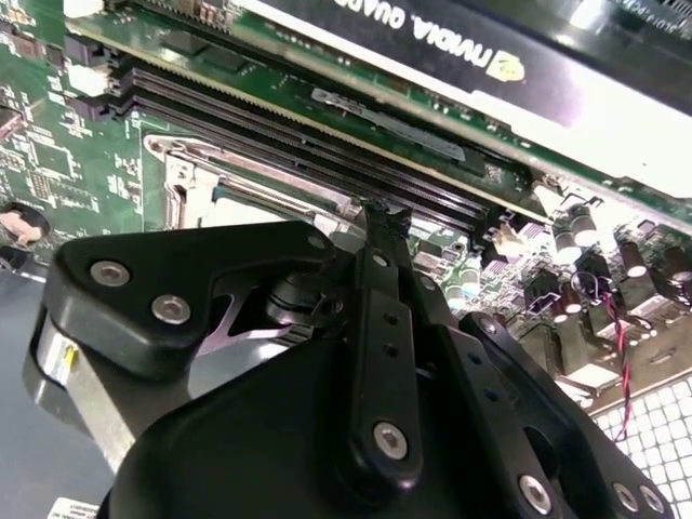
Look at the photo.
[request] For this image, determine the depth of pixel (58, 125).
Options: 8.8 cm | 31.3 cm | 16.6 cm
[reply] 16.6 cm
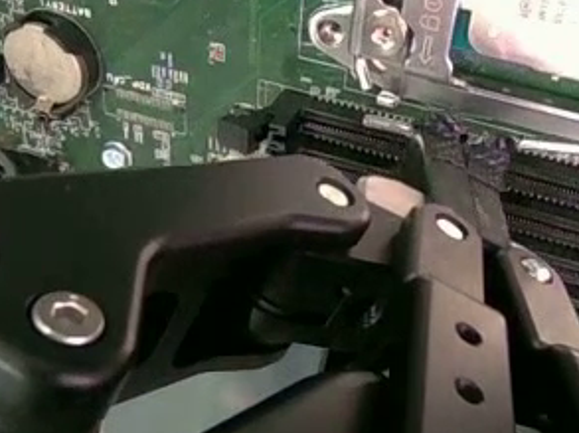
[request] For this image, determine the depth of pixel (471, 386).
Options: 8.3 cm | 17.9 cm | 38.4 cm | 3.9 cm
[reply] 8.3 cm
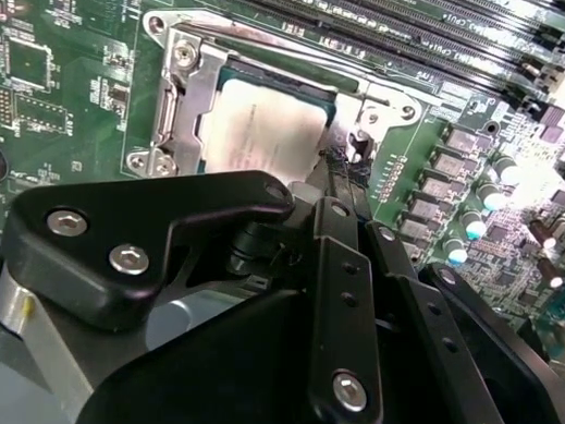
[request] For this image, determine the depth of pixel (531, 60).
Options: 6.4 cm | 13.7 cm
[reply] 13.7 cm
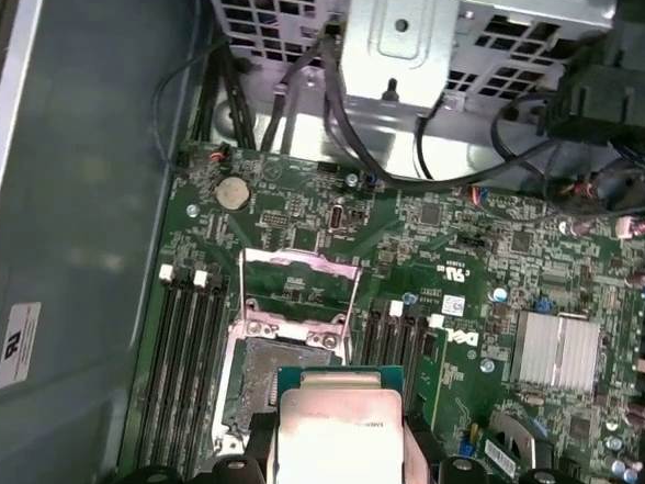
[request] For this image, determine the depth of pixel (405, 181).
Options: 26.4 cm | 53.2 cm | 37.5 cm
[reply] 26.4 cm
